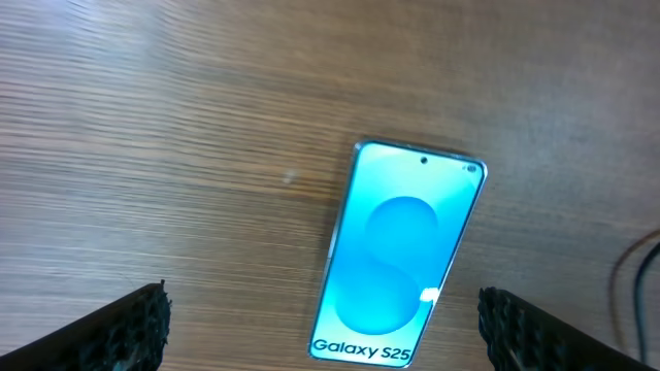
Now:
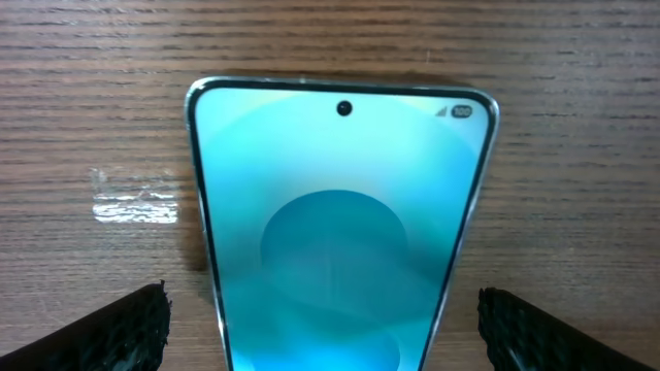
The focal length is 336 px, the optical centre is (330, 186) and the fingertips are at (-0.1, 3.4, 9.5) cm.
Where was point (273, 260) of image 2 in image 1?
[370, 229]
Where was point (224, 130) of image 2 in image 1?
[369, 163]
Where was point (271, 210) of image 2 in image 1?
[378, 203]
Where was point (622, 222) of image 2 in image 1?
[538, 236]
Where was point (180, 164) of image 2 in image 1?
[333, 174]
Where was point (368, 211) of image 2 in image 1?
[422, 211]
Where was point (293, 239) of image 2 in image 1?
[382, 222]
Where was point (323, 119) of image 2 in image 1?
[414, 164]
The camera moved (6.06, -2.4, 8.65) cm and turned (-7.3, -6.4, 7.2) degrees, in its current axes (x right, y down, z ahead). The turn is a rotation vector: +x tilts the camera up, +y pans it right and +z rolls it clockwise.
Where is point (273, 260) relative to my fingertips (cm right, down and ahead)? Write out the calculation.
Same point in image 1: (370, 229)
Lens distortion: small
Without the rotation = (370, 229) rotated by (7.3, 6.4, -7.2) degrees = (411, 179)
Shift in x = 411 - 273 = 138 px
Pixels from centre = 411 - 330 = 81 px
Depth = (focal length * move right - pixels from centre * move ahead) / shift = (336 * 6.06 - 81 * 8.65) / 138 = (2036.16 - 700.65) / 138 = 1335.51 / 138 = 9.7 cm
Right of the camera = (x - centre x) * depth / focal length = (273 - 330) * 9.7 / 336 = -1.6 cm
Down from the camera = (y - centre y) * depth / focal length = (260 - 186) * 9.7 / 336 = 2.1 cm
Offset = (right, down, depth) - fingertips = (-1.6, 2.1, 9.7) - (-0.1, 3.4, 9.5) = (-1.5, -1.3, 0.2) cm
Between the fingers? maybe
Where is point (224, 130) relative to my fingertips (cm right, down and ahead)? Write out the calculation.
Same point in image 1: (369, 163)
Lens distortion: small
Without the rotation = (369, 163) rotated by (7.3, 6.4, -7.2) degrees = (403, 111)
Shift in x = 403 - 224 = 179 px
Pixels from centre = 403 - 330 = 73 px
Depth = (focal length * move right - pixels from centre * move ahead) / shift = (336 * 6.06 - 73 * 8.65) / 179 = (2036.16 - 631.45) / 179 = 1404.71 / 179 = 7.8 cm
Right of the camera = (x - centre x) * depth / focal length = (224 - 330) * 7.8 / 336 = -2.5 cm
Down from the camera = (y - centre y) * depth / focal length = (130 - 186) * 7.8 / 336 = -1.3 cm
Offset = (right, down, depth) - fingertips = (-2.5, -1.3, 7.8) - (-0.1, 3.4, 9.5) = (-2.4, -4.7, -1.7) cm
Between the fingers? no
